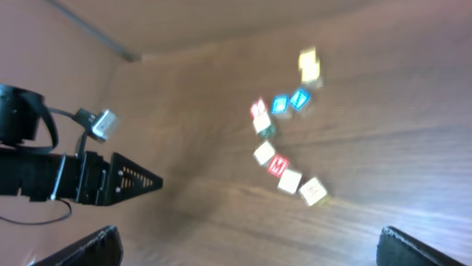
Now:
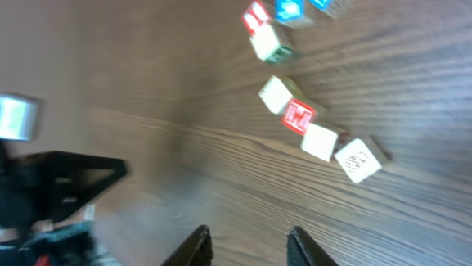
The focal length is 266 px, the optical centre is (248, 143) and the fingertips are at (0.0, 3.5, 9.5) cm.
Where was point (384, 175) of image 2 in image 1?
[329, 206]
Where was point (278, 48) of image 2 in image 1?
[269, 127]
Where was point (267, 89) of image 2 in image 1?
[259, 149]
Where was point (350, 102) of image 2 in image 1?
[309, 163]
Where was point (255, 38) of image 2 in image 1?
[255, 121]
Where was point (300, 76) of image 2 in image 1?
[279, 147]
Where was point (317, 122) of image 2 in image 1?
[290, 168]
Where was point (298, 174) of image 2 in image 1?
[270, 210]
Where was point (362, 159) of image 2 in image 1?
[316, 190]
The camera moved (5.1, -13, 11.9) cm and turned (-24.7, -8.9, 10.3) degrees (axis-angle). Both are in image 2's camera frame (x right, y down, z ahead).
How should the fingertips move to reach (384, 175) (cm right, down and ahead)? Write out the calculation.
In image 1: (329, 206)
Lens distortion: small
With the camera's turn undone = (329, 206) rotated by (24.7, 8.9, -10.3) degrees = (378, 69)
Shift in y = 69 - 175 = -106 px
Pixels from centre = 69 - 143 = -74 px
Depth = (focal length * move down - pixels from centre * move ahead) / shift = (266 * (-13) - (-74) * 11.9) / (-106) = (-3458 - (-880.6)) / (-106) = -2577.4 / (-106) = 24.3 cm
Right of the camera = (x - centre x) * depth / focal length = (384 - 248) * 24.3 / 266 = 12.4 cm
Down from the camera = (y - centre y) * depth / focal length = (175 - 143) * 24.3 / 266 = 2.9 cm
Offset = (right, down, depth) - fingertips = (12.4, 2.9, 24.3) - (0.0, 3.5, 9.5) = (12.4, -0.6, 14.8) cm
Between the fingers? no
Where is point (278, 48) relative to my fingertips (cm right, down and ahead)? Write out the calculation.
In image 1: (269, 127)
Lens distortion: small
With the camera's turn undone = (269, 127) rotated by (24.7, 8.9, -10.3) degrees = (302, -10)
Shift in y = -10 - 48 = -58 px
Pixels from centre = -10 - 143 = -153 px
Depth = (focal length * move down - pixels from centre * move ahead) / shift = (266 * (-13) - (-153) * 11.9) / (-58) = (-3458 - (-1820.7)) / (-58) = -1637.3 / (-58) = 28.2 cm
Right of the camera = (x - centre x) * depth / focal length = (278 - 248) * 28.2 / 266 = 3.2 cm
Down from the camera = (y - centre y) * depth / focal length = (48 - 143) * 28.2 / 266 = -10.1 cm
Offset = (right, down, depth) - fingertips = (3.2, -10.1, 28.2) - (0.0, 3.5, 9.5) = (3.2, -13.6, 18.7) cm
Between the fingers? no
